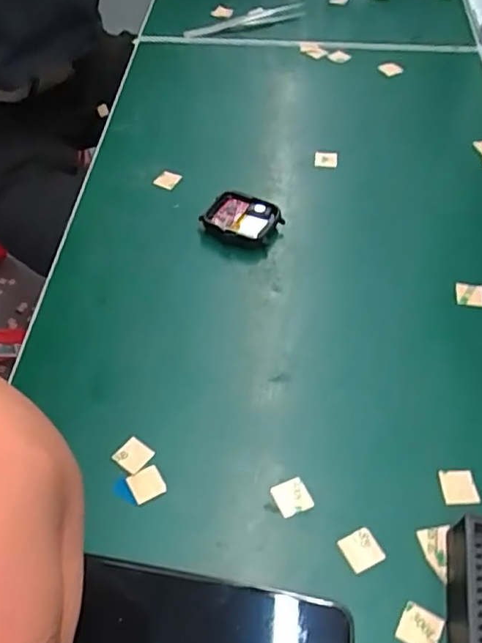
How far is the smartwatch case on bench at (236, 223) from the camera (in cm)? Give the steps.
Edge pixels: (205, 211), (277, 233)
Actual span ≈ 4.9 cm
Apparent span = √((277 − 205)² + (233 − 211)²) = 75 px
Focal length ≈ 580 px
Distance from the camera = focal length × actual span ÷ apparent span = 580 × 4.9 ÷ 75 = 37.9 cm
